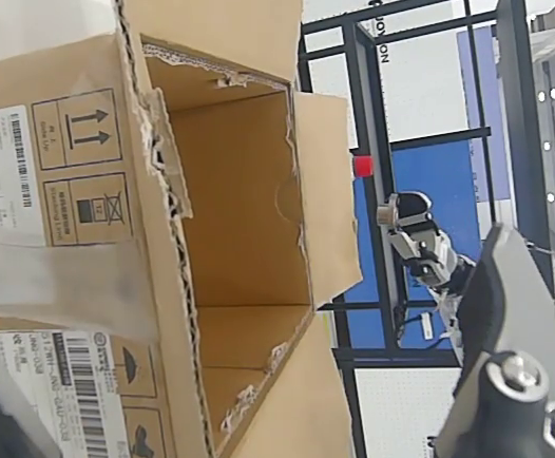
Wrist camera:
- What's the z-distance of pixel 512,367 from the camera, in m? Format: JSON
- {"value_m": 0.086}
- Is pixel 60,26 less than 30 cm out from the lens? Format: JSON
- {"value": false}
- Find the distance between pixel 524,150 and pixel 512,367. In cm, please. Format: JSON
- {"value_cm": 115.8}
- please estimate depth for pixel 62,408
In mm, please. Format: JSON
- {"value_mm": 234}
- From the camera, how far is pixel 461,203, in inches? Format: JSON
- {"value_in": 125.1}
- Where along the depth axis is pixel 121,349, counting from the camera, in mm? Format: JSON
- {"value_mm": 215}
